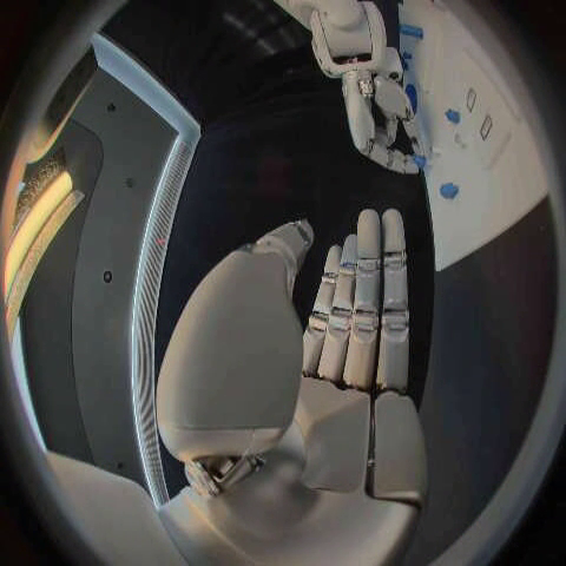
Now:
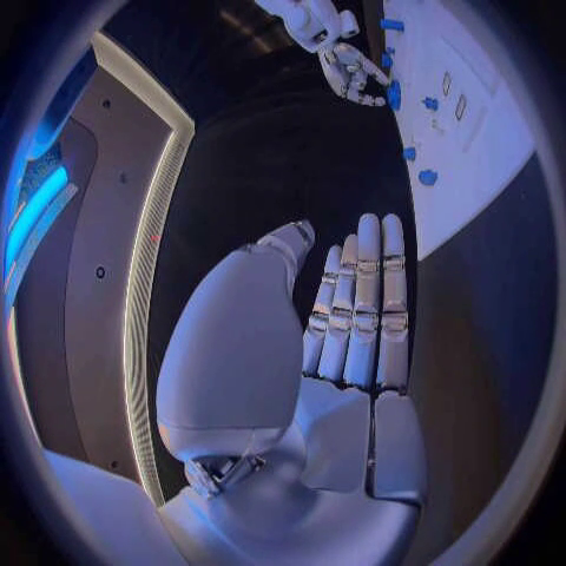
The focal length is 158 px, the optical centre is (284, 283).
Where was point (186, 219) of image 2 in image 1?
[194, 223]
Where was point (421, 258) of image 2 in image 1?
[439, 270]
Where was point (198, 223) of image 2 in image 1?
[206, 227]
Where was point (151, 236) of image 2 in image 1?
[158, 240]
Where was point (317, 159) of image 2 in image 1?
[327, 163]
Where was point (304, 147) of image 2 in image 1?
[314, 151]
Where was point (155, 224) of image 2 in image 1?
[161, 228]
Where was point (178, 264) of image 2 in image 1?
[186, 268]
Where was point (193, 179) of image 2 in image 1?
[201, 183]
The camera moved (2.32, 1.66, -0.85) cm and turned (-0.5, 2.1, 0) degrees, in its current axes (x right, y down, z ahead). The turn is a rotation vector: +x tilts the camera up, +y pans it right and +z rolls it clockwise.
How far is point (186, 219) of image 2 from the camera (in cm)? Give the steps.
Same point in image 1: (194, 223)
Lens distortion: too large to triangulate
Estimated depth ≈ 106.7 cm
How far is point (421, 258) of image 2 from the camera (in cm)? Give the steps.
Same point in image 1: (439, 270)
Lens distortion: too large to triangulate
Estimated depth ≈ 22.7 cm
